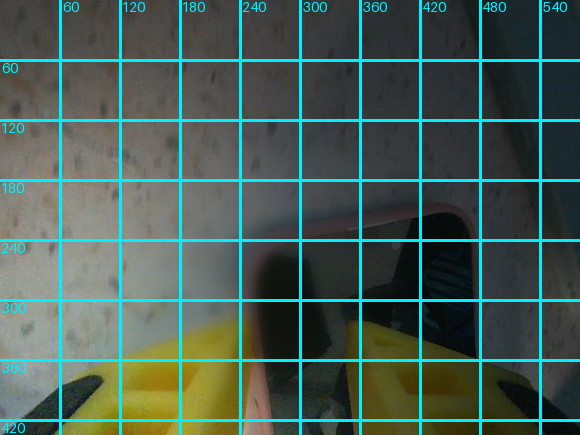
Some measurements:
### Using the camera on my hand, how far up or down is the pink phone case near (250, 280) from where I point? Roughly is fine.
1 centimeter up

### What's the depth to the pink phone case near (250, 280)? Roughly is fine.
around 10 centimeters

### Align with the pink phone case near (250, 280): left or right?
left

